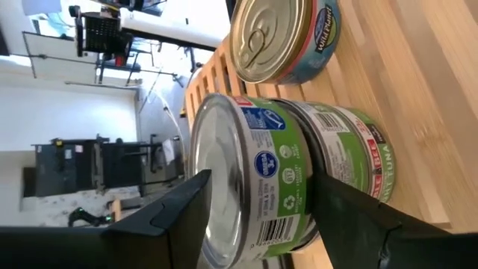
Query: Measured only along the gripper's pointing direction, how far away from the fingertips is the canned seafood tin located at (284, 34) (inches)? No need to be exact.
Result: Roughly 3 in.
Query: Before grasping the canned seafood tin located at (284, 34), does the gripper need to go left?
Result: No.
